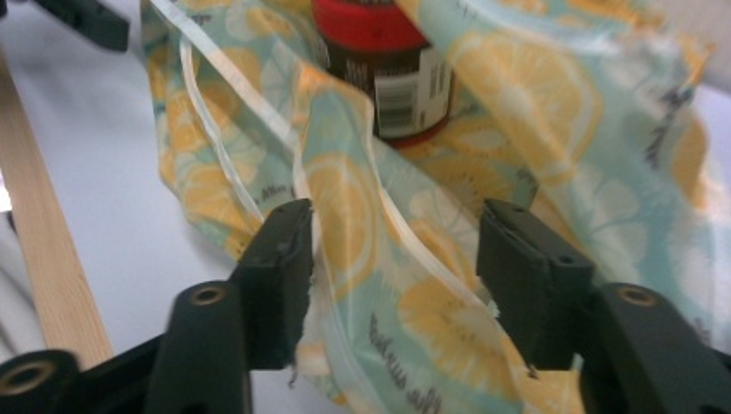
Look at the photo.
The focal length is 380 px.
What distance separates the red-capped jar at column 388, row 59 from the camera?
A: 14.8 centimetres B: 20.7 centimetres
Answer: A
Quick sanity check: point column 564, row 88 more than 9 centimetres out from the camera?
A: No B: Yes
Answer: B
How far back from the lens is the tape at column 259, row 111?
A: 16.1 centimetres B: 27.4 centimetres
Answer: A
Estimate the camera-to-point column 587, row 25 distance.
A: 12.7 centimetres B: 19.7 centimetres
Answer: A
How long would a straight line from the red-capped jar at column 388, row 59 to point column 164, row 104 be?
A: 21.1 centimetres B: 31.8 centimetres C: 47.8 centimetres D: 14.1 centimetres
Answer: D
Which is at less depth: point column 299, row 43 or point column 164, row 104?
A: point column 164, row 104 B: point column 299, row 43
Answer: B
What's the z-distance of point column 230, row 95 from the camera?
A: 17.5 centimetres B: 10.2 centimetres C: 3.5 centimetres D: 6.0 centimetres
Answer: A
